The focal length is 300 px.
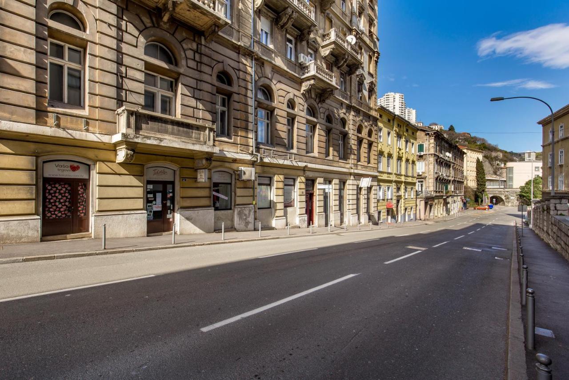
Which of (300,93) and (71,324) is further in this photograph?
(300,93)

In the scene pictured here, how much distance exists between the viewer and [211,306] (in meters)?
5.37

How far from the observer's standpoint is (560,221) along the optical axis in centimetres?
1388

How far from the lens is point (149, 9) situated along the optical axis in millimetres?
13875

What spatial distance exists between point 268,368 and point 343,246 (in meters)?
10.7

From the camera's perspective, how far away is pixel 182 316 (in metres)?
4.89

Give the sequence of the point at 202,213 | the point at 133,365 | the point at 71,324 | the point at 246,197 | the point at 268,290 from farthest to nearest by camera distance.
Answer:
the point at 246,197 → the point at 202,213 → the point at 268,290 → the point at 71,324 → the point at 133,365

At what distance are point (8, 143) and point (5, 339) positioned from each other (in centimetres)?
920

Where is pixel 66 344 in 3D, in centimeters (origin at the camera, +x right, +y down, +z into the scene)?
(-286, 202, 389)

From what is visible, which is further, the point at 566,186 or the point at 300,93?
the point at 566,186

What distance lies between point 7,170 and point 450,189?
7826 centimetres

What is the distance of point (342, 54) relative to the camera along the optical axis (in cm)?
2730

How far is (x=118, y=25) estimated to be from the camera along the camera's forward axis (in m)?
12.9

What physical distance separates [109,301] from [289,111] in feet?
61.5

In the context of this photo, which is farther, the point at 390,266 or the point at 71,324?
the point at 390,266

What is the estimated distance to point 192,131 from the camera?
47.6 feet

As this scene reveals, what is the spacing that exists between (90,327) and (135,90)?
11.8 metres

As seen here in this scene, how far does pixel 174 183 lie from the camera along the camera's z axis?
15.1 meters

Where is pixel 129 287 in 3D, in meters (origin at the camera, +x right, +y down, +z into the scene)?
(-3.27, 2.06, 6.27)

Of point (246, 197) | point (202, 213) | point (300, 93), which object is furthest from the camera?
point (300, 93)

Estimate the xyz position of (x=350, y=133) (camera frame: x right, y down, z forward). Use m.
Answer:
(6.47, -5.57, 29.34)

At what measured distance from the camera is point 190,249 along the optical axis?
1159 cm

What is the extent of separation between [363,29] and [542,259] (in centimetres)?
2912
